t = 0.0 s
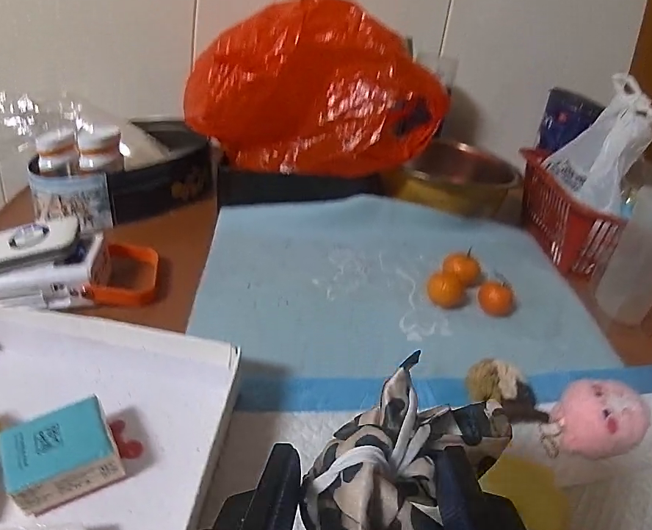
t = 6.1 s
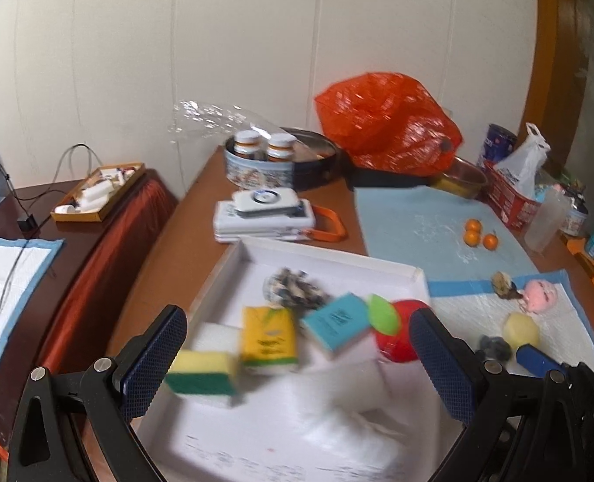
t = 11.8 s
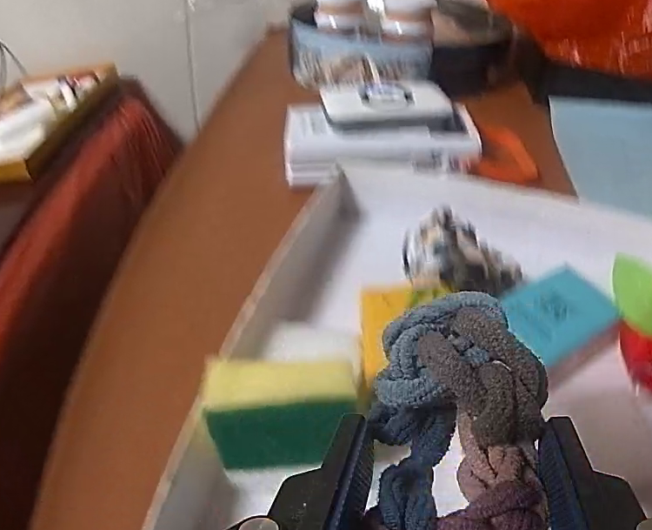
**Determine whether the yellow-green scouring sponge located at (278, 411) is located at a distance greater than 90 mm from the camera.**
Yes

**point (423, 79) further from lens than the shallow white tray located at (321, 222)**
Yes

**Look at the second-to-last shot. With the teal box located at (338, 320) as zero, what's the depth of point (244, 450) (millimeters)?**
-91 mm, approximately.

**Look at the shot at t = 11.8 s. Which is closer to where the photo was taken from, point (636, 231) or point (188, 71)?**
Point (636, 231), it seems.

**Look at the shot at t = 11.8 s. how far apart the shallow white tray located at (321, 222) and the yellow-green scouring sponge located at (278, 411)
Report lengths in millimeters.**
About 170 mm apart.

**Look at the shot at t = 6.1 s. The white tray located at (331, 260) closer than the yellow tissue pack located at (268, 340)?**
No

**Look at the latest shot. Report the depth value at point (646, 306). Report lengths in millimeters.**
That's 228 mm.

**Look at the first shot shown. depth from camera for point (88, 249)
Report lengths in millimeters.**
I'd say 370 mm.

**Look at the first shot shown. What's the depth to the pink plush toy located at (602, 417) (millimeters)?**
Close to 253 mm.

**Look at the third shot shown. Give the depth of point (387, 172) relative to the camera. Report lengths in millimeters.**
Close to 357 mm.

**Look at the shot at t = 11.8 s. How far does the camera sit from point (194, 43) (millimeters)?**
It's about 778 mm away.

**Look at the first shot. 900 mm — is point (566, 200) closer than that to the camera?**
Yes

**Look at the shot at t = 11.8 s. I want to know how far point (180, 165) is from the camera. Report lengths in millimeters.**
About 440 mm.

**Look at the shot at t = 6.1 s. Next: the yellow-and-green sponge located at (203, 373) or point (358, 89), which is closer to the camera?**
That would be the yellow-and-green sponge located at (203, 373).

